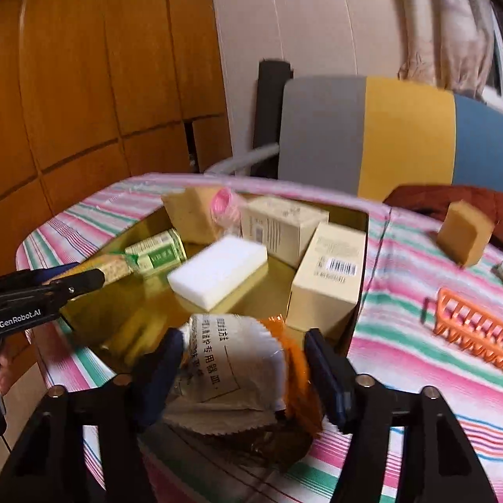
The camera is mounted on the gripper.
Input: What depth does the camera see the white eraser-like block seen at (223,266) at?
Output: 242 mm.
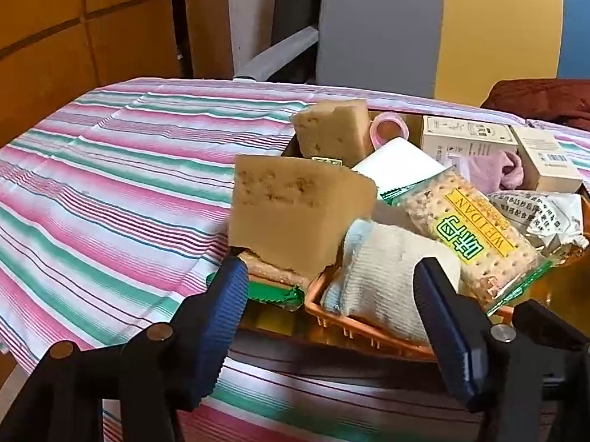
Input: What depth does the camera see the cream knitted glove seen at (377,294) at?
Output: 174 mm.
